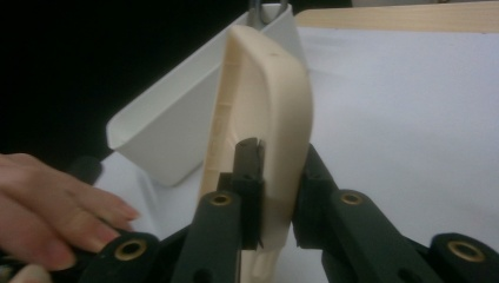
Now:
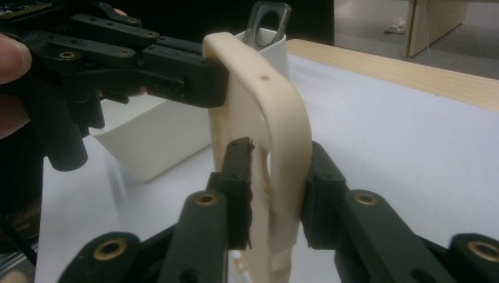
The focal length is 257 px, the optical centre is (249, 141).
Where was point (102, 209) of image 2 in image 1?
[138, 218]
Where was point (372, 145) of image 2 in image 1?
[409, 108]
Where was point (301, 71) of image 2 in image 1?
[317, 42]
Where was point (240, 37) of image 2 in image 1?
[244, 19]
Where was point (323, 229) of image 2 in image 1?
on the gripper
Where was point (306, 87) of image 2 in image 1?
[324, 58]
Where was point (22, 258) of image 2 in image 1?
hidden
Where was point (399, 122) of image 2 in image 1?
[439, 75]
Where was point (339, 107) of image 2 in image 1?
[364, 73]
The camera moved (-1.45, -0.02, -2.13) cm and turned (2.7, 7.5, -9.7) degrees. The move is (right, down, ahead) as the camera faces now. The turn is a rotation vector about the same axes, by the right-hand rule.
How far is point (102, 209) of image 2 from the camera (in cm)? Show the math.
Match in image 1: (138, 218)
Lens distortion: small
Corrected for the turn = (138, 218) rotated by (-2.7, -7.5, 9.7) degrees = (80, 213)
Disparity in x = 80 − 102 = -22 px
Pixels from centre = 80 − 249 = -169 px
Depth = (focal length × move right − pixels from centre × move ahead) / disparity = (257 × (-1.45) − (-169) × (-2.13)) / (-22) = (-372.65 − 359.97) / (-22) = -732.62 / (-22) = 33.3 cm
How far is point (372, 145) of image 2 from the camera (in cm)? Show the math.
Match in image 1: (409, 108)
Lens distortion: small
Corrected for the turn = (409, 108) rotated by (-2.7, -7.5, 9.7) degrees = (367, 145)
Disparity in x = 367 − 372 = -5 px, too small to triangulate
Depth ≈ 28.9 cm
